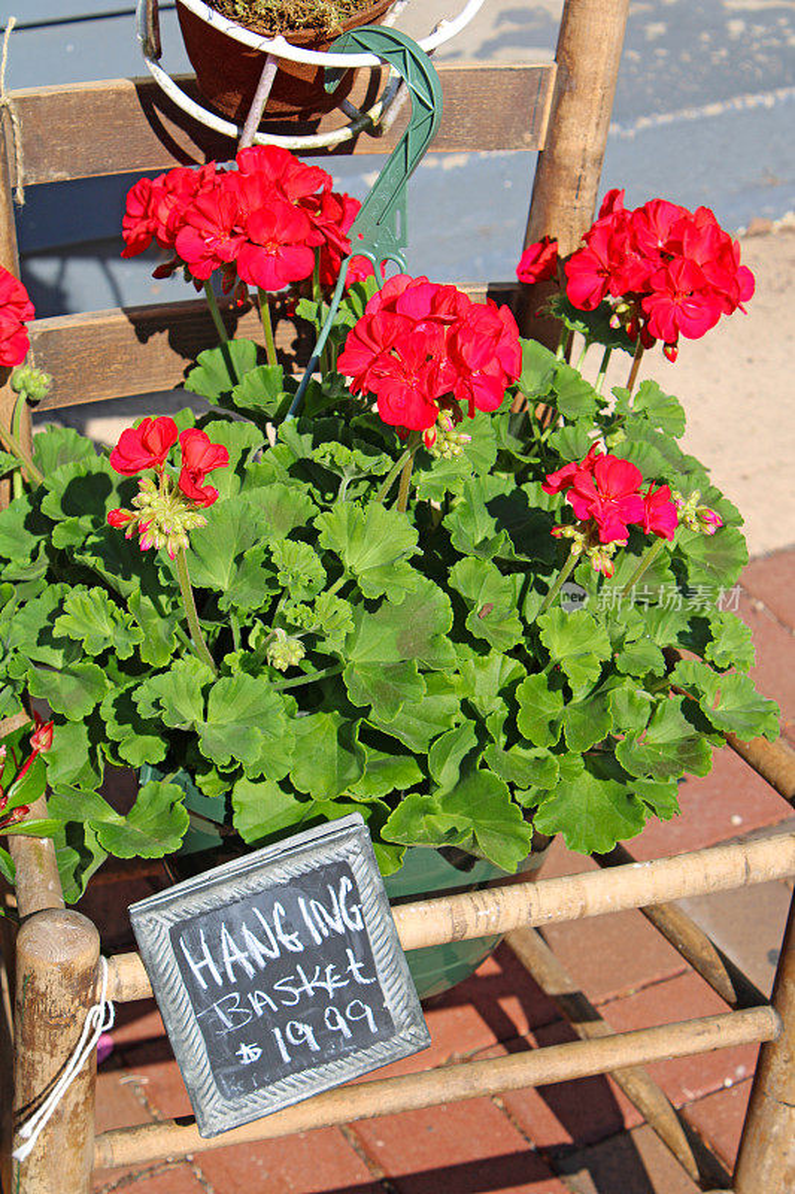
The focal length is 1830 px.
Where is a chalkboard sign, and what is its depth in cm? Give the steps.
Pixel: (279, 975)
Endpoints: (199, 1130), (363, 823)
Span in pixels = √((363 − 199)² + (1130 − 823)²) = 348 px
Real span ≈ 19.1 cm
Distance from the camera = focal length × real span / span in pixels = 1830 × 19.1 / 348 = 100.4 cm
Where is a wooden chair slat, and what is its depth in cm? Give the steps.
Pixel: (181, 139)
Endpoints: (24, 135), (548, 108)
Span in pixels = √((548 − 24)² + (135 − 108)²) = 525 px
Real span ≈ 37.0 cm
Distance from the camera = focal length × real span / span in pixels = 1830 × 37.0 / 525 = 129.0 cm
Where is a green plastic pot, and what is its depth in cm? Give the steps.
Pixel: (398, 885)
Endpoints: (139, 778), (500, 936)
Span in pixels = √((500 − 139)² + (936 − 778)²) = 394 px
Real span ≈ 25.0 cm
Distance from the camera = focal length × real span / span in pixels = 1830 × 25.0 / 394 = 116.1 cm
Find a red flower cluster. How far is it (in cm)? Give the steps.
Pixel: (242, 220)
Endpoints: (123, 220), (352, 220)
Span in pixels = 352 − 123 = 229 px
Real span ≈ 15.2 cm
Distance from the camera = focal length × real span / span in pixels = 1830 × 15.2 / 229 = 121.5 cm
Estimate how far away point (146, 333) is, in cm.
135.0
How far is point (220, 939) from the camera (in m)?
0.99
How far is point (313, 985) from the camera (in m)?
1.01
